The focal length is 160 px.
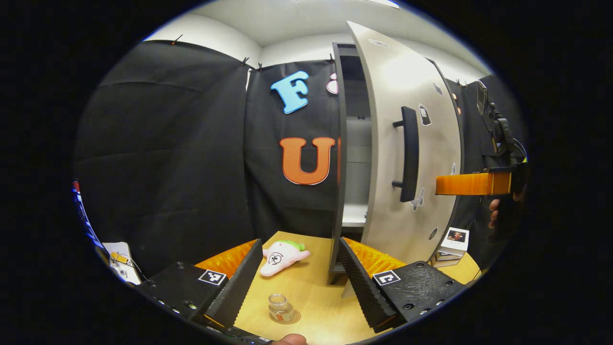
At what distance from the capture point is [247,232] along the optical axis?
91.3cm

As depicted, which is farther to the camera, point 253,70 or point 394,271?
point 253,70

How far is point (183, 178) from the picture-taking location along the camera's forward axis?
588 mm

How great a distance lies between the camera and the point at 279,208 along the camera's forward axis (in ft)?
2.91

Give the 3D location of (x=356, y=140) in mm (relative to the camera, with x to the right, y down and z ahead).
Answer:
(201, -158, 572)

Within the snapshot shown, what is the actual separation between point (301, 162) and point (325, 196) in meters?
0.24

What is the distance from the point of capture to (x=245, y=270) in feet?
0.28

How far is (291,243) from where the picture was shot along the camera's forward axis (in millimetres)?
572

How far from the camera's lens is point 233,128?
0.77 m

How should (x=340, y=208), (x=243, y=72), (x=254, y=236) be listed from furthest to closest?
(x=254, y=236) > (x=243, y=72) > (x=340, y=208)

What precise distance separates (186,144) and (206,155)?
0.14 m

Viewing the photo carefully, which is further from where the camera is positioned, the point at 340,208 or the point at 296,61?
the point at 296,61

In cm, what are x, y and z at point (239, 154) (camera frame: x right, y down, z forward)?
(-38.3, -13.8, 82.1)

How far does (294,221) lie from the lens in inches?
34.42

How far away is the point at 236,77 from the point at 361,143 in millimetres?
851

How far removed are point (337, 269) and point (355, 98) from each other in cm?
71.9

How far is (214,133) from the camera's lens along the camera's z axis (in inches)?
27.12

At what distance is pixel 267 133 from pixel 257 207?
0.52m

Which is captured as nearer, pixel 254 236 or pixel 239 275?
pixel 239 275

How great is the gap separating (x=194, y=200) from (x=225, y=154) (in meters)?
0.34

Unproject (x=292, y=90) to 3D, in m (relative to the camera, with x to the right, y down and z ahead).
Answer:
(-0.079, -0.578, 0.797)

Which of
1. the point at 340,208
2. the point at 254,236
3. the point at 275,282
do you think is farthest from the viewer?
the point at 254,236

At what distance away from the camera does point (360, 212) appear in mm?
411
